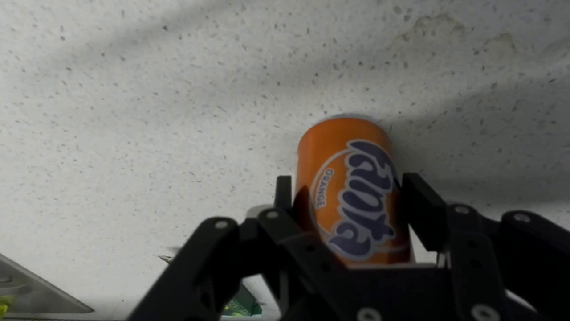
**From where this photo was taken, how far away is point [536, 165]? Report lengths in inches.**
6.9

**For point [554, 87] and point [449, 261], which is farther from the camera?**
point [554, 87]

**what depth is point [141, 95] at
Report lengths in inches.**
7.4

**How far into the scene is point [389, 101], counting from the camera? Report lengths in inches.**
6.4

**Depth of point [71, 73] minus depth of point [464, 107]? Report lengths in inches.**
1.1

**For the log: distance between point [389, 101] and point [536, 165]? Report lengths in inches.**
3.5

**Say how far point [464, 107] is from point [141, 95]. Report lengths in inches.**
6.8

